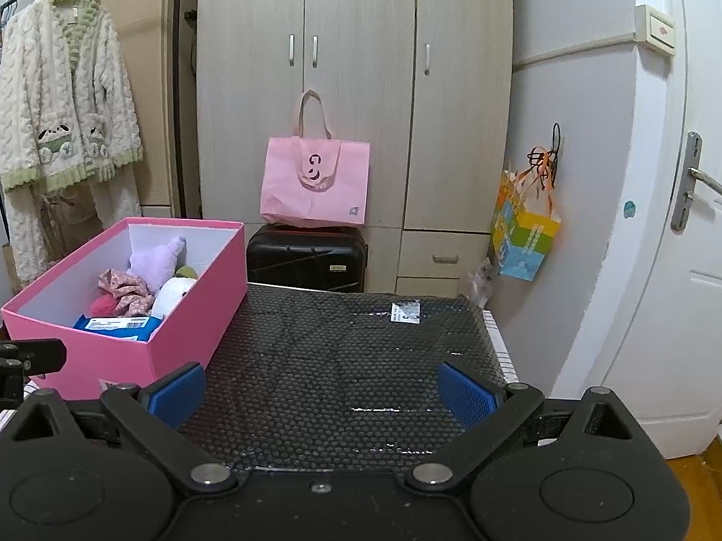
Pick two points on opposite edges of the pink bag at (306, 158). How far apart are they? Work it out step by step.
Actual size ≈ 30.8 cm
Endpoints: (266, 155), (368, 163)
Apparent size = √((368 − 266)² + (163 − 155)²) = 102 px
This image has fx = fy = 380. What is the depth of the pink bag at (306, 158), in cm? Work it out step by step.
Distance = focal length × actual size ÷ apparent size = 380 × 30.8 ÷ 102 = 114.7 cm
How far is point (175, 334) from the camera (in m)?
0.322
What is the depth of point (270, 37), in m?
0.986
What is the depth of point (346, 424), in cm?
34.8
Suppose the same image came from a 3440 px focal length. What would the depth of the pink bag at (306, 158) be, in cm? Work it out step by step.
Distance = focal length × actual size ÷ apparent size = 3440 × 30.8 ÷ 102 = 1038.7 cm
